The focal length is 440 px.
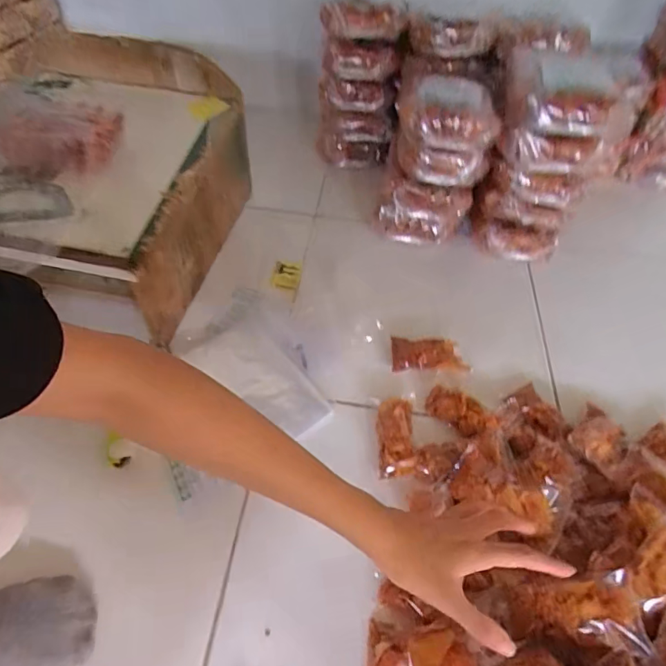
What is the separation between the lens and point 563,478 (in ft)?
1.710

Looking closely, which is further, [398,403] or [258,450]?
[398,403]

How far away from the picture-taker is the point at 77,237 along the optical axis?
0.548 m

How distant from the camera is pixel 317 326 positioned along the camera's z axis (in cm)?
67.5

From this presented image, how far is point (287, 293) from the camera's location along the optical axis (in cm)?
72.6

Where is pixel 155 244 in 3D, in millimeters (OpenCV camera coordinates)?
(-227, -114, 562)

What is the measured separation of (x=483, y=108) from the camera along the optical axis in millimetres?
704

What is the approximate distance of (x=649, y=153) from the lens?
3.044ft

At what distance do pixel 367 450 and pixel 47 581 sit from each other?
0.384 metres

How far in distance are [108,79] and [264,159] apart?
57.6 centimetres

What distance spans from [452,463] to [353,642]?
0.213 metres

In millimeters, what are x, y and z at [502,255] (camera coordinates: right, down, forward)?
(305, -142, 805)

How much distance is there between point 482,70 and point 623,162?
386 mm

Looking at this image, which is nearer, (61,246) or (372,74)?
(61,246)

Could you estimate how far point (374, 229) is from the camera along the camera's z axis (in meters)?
0.835

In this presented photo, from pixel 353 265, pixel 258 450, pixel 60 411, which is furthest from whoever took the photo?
pixel 353 265

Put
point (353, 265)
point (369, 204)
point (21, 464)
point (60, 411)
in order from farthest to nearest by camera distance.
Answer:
1. point (369, 204)
2. point (353, 265)
3. point (21, 464)
4. point (60, 411)

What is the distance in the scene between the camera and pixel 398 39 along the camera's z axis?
824mm

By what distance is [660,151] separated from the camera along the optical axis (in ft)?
3.013

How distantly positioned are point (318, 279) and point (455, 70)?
0.493 m

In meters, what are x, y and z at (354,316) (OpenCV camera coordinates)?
(0.032, -0.027, 0.677)

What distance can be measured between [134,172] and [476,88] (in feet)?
1.986

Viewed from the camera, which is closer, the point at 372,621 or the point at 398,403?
the point at 372,621
